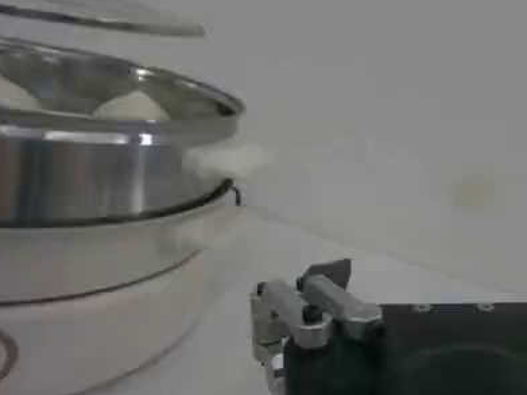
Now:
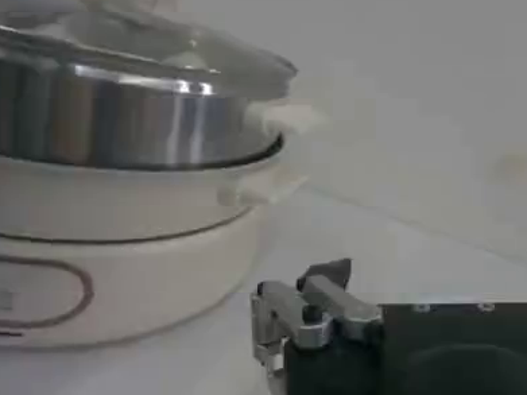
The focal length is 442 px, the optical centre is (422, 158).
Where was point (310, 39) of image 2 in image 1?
[271, 74]
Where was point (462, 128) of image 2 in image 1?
[425, 159]
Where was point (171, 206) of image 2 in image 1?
[110, 260]
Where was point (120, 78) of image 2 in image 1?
[50, 135]
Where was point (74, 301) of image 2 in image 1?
out of view
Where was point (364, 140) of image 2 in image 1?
[327, 173]
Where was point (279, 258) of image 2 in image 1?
[237, 299]
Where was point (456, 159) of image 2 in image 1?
[419, 189]
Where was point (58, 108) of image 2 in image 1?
out of view
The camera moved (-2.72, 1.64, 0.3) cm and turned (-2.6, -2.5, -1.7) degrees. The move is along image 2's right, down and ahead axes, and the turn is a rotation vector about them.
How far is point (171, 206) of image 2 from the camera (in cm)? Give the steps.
Same point in image 1: (110, 260)
Lens distortion: too large to triangulate
Depth by eye ≈ 31.5 cm
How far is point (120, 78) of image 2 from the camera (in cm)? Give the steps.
Same point in image 1: (50, 135)
Lens distortion: too large to triangulate
Depth by eye ≈ 26.6 cm
